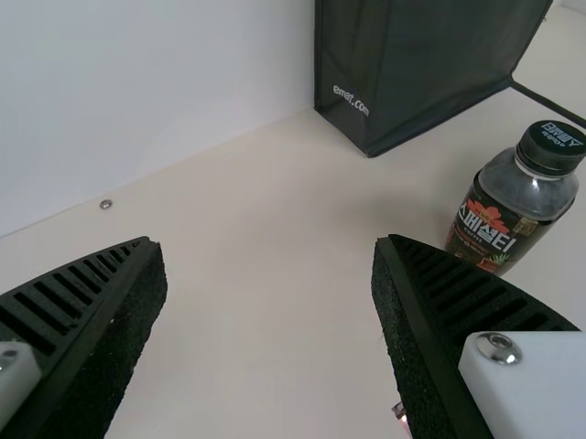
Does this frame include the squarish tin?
no
Roughly how far is point (558, 123) from the can located at (384, 274) in the actual scene? [cm] A rough figure will do. Just the number.
not in this picture
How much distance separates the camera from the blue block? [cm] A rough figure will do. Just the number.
not visible
